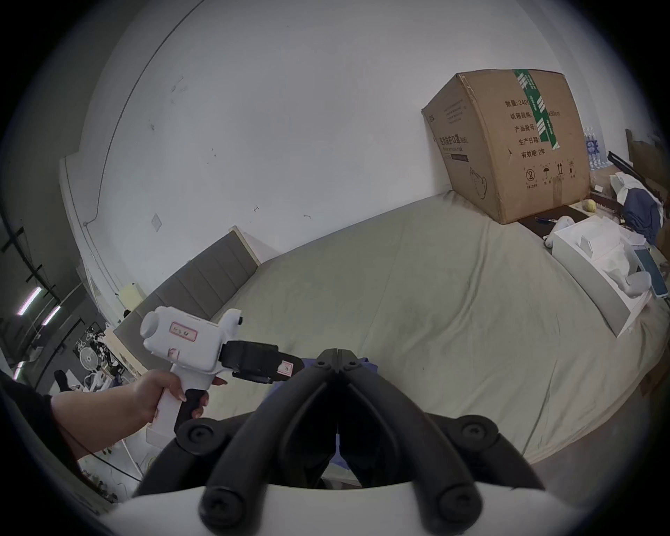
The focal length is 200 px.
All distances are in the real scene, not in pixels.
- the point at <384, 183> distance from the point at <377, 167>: 105 millimetres
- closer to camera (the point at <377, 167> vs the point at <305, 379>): The point at <305, 379>
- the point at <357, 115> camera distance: 901 millimetres
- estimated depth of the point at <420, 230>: 730 millimetres
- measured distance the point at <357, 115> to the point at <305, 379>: 1237 millimetres
